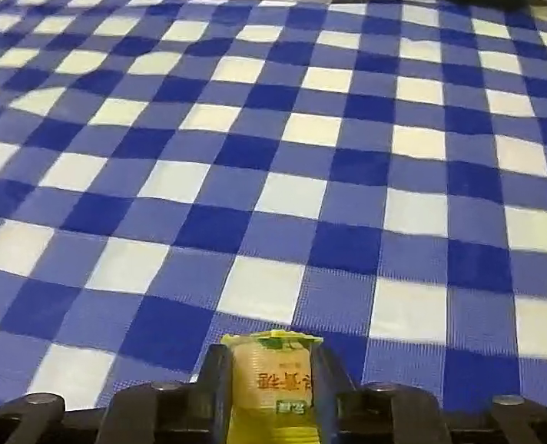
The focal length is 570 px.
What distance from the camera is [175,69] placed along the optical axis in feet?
1.127

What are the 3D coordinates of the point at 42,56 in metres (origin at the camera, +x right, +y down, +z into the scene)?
(-0.161, -0.116, 0.367)

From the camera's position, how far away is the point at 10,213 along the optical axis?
0.810ft

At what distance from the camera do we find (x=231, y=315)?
203 mm

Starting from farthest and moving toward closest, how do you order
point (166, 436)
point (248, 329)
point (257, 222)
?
1. point (257, 222)
2. point (248, 329)
3. point (166, 436)

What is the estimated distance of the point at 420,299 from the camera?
207mm

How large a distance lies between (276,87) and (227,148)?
66mm

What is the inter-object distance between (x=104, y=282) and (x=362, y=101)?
17.5 centimetres

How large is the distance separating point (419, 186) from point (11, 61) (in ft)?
0.939

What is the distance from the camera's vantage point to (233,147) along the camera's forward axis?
0.280 metres

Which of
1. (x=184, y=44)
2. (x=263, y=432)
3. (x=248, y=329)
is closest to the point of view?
(x=263, y=432)

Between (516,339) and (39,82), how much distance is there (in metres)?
0.307

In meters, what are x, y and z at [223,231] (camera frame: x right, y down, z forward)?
(-0.020, 0.004, 0.236)

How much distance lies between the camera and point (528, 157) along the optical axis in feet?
0.895

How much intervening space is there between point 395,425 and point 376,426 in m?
0.010

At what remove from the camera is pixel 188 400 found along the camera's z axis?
0.098m

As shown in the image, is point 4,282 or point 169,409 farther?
point 4,282

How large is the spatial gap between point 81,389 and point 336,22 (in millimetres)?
307

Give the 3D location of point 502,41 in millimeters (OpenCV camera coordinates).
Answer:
(165, -130, 377)

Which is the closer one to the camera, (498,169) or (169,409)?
(169,409)

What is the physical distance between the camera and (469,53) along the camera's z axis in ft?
1.181

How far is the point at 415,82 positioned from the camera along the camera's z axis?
32.8 cm

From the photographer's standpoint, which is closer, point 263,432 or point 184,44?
point 263,432
